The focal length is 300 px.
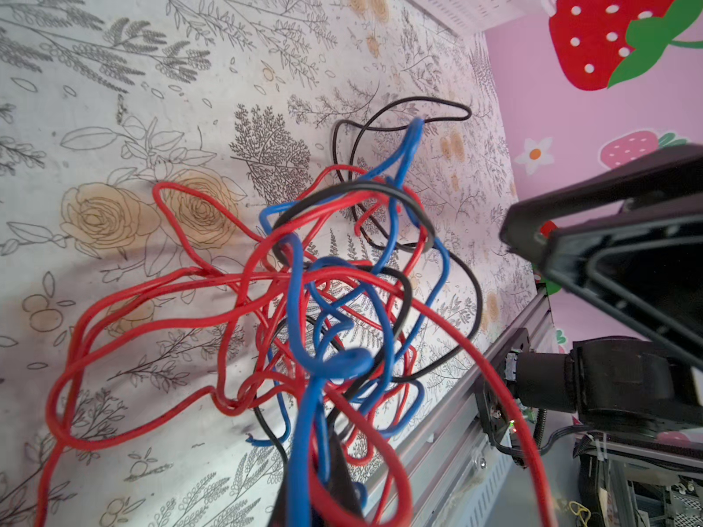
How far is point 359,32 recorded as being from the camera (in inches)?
10.82

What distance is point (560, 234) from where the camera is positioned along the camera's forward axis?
10.5cm

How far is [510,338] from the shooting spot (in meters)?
0.441

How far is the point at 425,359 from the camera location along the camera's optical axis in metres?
0.275

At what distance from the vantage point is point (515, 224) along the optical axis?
0.130 metres

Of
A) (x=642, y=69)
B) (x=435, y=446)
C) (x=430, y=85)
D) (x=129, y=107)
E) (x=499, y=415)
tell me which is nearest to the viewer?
(x=129, y=107)

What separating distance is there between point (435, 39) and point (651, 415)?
1.442 feet

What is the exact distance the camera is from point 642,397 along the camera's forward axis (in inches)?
11.81

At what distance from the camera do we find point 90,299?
103 millimetres

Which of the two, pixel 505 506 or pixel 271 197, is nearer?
pixel 271 197

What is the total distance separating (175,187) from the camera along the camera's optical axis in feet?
0.435

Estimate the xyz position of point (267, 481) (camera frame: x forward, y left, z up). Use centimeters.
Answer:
(14.6, 4.4, -10.7)

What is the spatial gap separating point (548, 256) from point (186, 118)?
0.547ft

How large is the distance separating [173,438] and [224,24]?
0.207m

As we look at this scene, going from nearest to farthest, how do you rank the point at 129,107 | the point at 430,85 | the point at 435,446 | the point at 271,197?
1. the point at 129,107
2. the point at 271,197
3. the point at 435,446
4. the point at 430,85

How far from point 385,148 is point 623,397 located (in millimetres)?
314

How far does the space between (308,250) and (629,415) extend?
0.339 m

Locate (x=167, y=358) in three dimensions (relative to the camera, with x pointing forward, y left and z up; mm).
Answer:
(120, 81, -39)

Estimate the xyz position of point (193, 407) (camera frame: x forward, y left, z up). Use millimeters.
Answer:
(125, 73, -61)

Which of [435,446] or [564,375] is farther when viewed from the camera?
[564,375]

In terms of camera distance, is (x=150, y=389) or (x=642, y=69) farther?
(x=642, y=69)

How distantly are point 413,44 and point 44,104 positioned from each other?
356mm

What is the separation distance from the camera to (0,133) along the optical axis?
9.2cm
